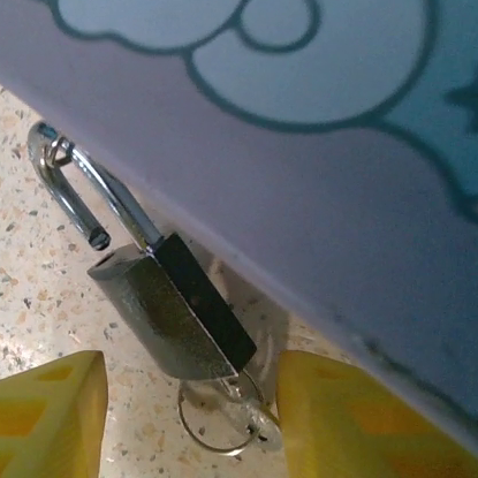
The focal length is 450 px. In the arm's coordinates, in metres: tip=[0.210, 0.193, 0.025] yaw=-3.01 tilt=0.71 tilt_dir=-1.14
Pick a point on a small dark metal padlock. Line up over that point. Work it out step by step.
Small dark metal padlock: at (153, 279)
Spot straight below the gripper: (191, 373)
Offset right in the image ≈ -0.005 m
Offset up in the image ≈ 0.019 m
Image right, in the arm's axes = (cos(yaw), sin(yaw)) = (cos(-3.01), sin(-3.01)) = (-0.991, -0.131)
Image up, in the arm's axes = (-sin(yaw), cos(yaw)) = (0.131, -0.991)
Move = offset right * image right + offset up * image up = -0.005 * (-0.991, -0.131) + 0.019 * (0.131, -0.991) = (0.007, -0.018) m
New position = tip + move = (0.210, 0.193) + (0.007, -0.018) = (0.217, 0.175) m
Distance to move = sqrt(0.007^2 + (-0.018)^2) = 0.019 m
Lined up before moving (within 0.02 m)? 0.019 < 0.02, so yes
